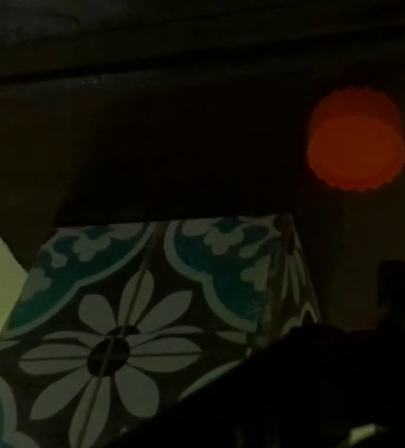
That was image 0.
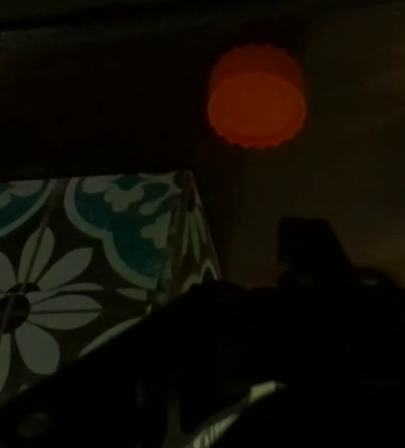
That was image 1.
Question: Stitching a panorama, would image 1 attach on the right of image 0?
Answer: yes

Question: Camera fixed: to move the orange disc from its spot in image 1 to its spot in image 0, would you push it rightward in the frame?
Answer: yes

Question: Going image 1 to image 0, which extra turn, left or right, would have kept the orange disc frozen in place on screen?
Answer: right

